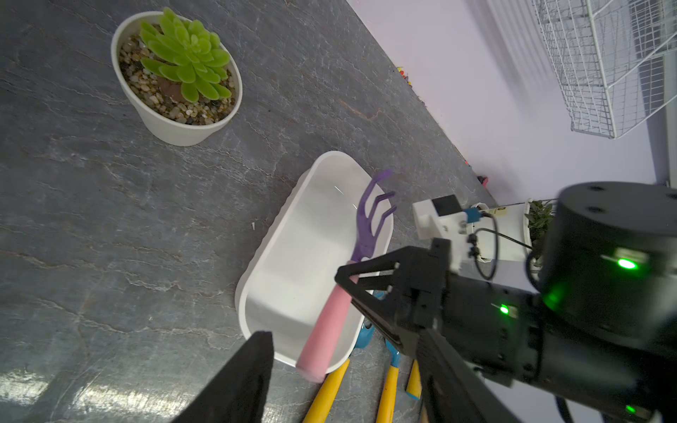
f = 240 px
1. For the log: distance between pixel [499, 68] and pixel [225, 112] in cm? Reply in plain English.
Around 56.4 centimetres.
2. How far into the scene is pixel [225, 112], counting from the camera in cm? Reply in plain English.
22.4 centimetres, roughly.
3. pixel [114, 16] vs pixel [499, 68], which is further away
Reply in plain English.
Pixel [499, 68] is further.
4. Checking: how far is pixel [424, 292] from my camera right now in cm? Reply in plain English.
15.2 centimetres, roughly.
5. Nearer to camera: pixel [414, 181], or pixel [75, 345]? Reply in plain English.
Going with pixel [75, 345].
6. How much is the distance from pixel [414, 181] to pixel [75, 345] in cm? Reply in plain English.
About 54.3 centimetres.
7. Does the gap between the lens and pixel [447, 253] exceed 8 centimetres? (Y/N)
Y
